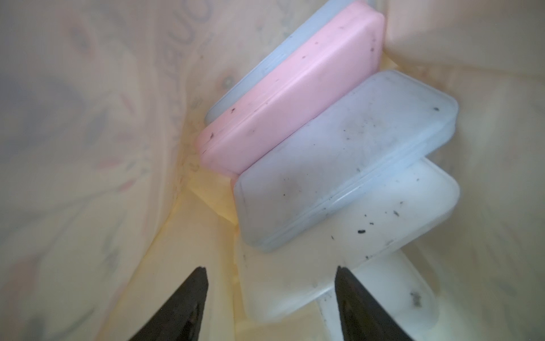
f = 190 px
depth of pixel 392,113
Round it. Pixel 392,113 is at a depth of 16 centimetres.
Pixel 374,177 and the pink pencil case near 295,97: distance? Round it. The distance of pixel 374,177 from the pink pencil case near 295,97 is about 10 centimetres.
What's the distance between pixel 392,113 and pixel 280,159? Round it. The vector from pixel 392,113 to pixel 280,159 has a length of 11 centimetres.
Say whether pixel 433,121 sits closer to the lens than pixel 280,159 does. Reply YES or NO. YES
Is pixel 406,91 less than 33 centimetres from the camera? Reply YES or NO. YES
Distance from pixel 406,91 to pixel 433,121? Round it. distance from pixel 433,121 to pixel 406,91 is roughly 3 centimetres
